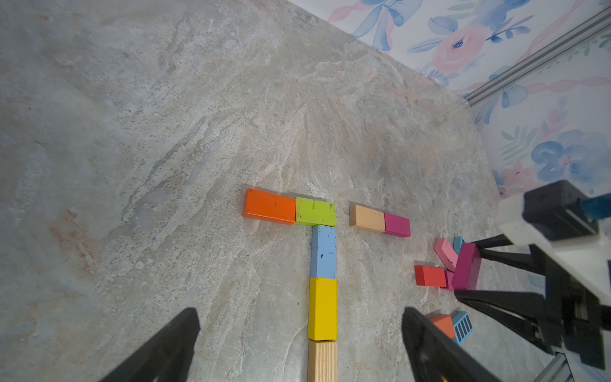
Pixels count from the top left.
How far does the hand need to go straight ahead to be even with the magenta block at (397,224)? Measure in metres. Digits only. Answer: 0.221
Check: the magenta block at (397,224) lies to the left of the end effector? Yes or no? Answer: No.
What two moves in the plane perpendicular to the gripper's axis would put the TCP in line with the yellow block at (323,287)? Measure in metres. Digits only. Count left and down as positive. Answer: [-0.026, 0.115]
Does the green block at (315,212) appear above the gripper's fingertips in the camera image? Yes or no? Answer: Yes.
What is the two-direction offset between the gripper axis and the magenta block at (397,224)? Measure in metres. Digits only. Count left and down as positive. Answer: [-0.155, 0.106]
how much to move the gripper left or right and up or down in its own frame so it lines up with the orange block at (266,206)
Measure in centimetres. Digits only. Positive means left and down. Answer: [4.0, 3.3]
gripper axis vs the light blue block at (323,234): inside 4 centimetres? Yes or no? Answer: No.
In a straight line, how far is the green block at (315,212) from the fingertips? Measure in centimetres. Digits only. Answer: 18.1
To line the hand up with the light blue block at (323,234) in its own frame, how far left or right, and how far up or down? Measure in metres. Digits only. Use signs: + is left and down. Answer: [-0.029, 0.076]
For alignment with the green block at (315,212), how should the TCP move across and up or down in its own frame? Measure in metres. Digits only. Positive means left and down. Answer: [-0.018, 0.055]
